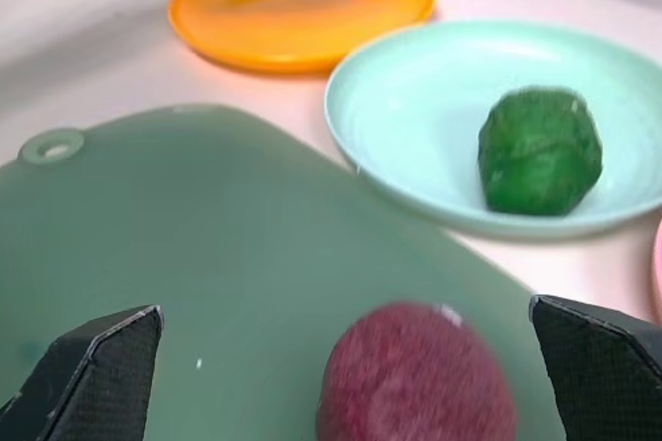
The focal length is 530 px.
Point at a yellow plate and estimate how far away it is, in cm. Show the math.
Pixel: (265, 19)
Endpoints: (170, 19), (424, 19)
Apparent size = 424 - 170 = 254 px
Real size: about 18.5 cm
Distance = focal length * real size / apparent size = 530 * 18.5 / 254 = 38.6 cm
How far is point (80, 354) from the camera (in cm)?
7.1
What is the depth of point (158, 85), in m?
0.349
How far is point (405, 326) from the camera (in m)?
0.150
